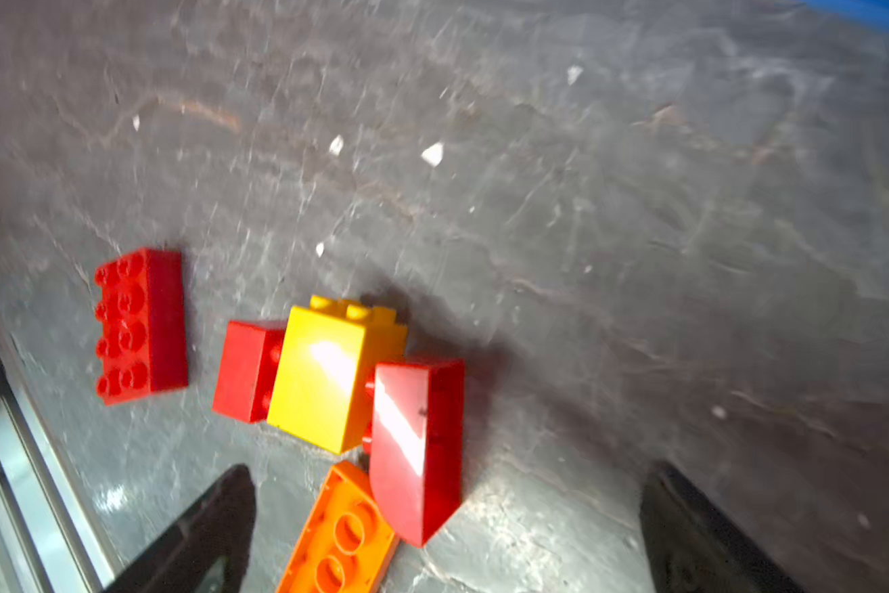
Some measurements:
Which vertical rule-of-thirds line is the small red brick located at 247,369 nearer to: right or left? Answer in JSON. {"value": "left"}
Would tapping the small red brick located at 247,369 from the left move it closer to the middle of the image? Answer in JSON. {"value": "yes"}
